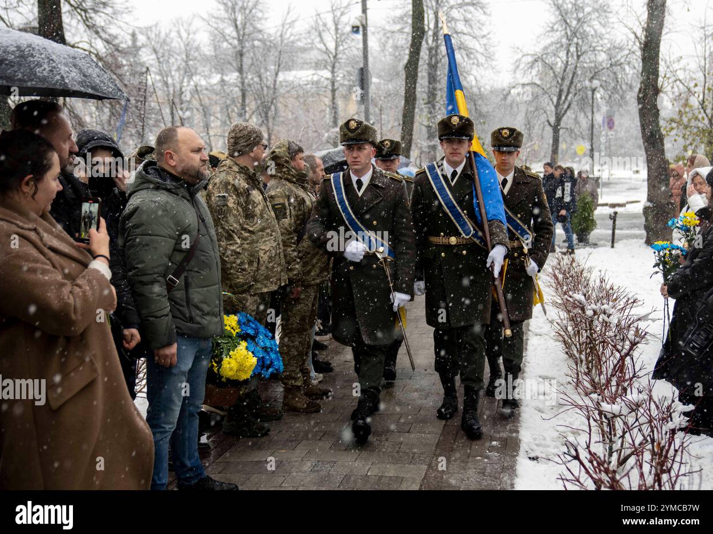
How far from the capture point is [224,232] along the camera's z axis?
460 centimetres

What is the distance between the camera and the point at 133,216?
3.18 metres

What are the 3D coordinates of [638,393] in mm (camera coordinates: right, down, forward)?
(1580, 710, 3490)

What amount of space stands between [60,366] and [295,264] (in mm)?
2969

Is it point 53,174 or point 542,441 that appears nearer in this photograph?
point 53,174

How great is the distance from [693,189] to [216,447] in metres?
4.99

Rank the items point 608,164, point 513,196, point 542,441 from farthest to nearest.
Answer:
point 608,164 > point 513,196 > point 542,441

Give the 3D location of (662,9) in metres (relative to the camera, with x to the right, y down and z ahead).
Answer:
(6.55, -5.51, 13.36)

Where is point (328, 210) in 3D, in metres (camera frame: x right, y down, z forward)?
(-0.22, -0.43, 4.83)

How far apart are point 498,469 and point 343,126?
2591 millimetres

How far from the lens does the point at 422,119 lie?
33.3 meters

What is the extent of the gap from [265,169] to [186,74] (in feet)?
109

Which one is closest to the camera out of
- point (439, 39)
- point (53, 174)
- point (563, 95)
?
point (53, 174)

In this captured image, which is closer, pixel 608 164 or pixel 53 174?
pixel 53 174

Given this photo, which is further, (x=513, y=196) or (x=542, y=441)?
(x=513, y=196)

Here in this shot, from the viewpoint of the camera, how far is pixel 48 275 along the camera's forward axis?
225 cm

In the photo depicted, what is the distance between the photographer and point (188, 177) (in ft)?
11.1

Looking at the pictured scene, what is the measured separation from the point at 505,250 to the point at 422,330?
3.56 meters

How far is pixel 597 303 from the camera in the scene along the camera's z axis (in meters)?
5.62

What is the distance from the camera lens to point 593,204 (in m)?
16.9

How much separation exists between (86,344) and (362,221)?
2.59 metres

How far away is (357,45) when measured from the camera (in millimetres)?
33720
